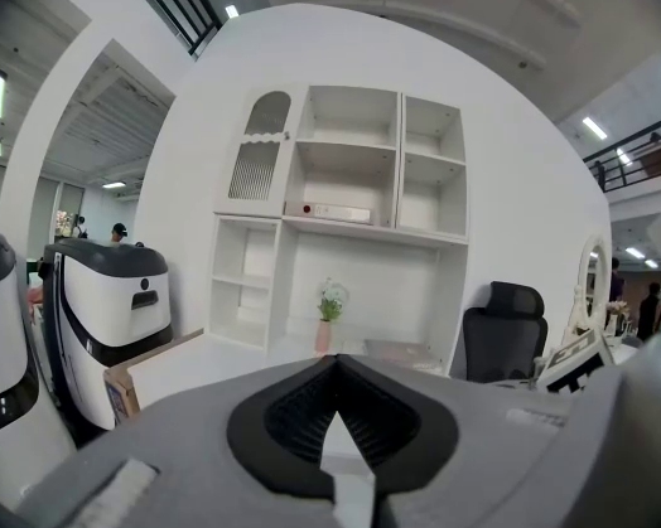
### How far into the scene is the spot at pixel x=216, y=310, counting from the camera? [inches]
30.1

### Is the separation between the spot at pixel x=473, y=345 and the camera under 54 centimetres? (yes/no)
No.

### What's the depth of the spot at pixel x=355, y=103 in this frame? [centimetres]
75.5

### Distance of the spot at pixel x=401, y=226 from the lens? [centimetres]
64.3

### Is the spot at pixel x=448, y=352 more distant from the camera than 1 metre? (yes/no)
No.

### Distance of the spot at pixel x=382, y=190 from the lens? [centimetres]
85.8

